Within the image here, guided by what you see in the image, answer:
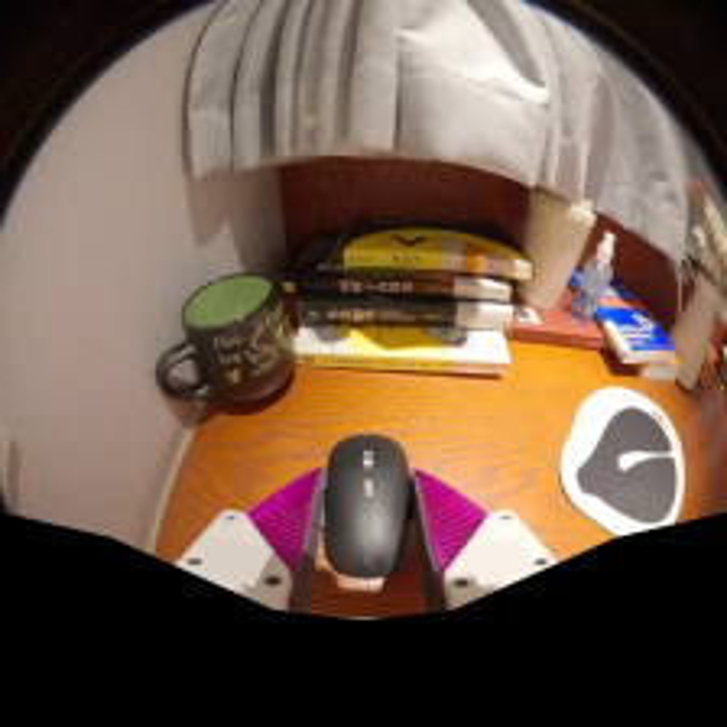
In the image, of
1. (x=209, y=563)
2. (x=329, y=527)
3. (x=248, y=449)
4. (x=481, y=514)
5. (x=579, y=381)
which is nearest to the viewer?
(x=209, y=563)

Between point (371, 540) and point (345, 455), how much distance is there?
0.159 ft

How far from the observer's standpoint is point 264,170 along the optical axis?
11.74 inches

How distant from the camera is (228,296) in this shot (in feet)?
0.674

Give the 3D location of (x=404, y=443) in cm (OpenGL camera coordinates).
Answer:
(3.2, -6.5, -22.2)

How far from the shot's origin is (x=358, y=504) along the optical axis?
125mm

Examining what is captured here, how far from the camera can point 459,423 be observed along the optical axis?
232 mm

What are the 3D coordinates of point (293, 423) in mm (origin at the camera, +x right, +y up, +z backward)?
(-61, -53, -236)

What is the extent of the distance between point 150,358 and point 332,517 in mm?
176

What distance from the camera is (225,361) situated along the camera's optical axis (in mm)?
193

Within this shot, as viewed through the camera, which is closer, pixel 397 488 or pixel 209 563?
pixel 209 563

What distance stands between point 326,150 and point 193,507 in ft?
0.951

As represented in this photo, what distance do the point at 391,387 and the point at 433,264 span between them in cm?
13.2

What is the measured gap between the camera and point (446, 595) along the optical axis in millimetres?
57

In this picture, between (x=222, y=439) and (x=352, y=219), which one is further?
(x=352, y=219)

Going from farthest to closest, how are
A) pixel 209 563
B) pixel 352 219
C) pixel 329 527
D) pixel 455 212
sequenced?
pixel 352 219, pixel 455 212, pixel 329 527, pixel 209 563

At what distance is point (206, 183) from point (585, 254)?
562mm

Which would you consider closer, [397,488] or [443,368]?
[397,488]

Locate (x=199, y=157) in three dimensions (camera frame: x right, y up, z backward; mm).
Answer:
(-137, 171, -155)

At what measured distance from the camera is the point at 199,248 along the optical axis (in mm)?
217

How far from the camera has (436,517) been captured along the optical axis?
10.4cm

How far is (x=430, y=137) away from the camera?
0.420 ft

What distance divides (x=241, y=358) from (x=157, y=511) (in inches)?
6.13
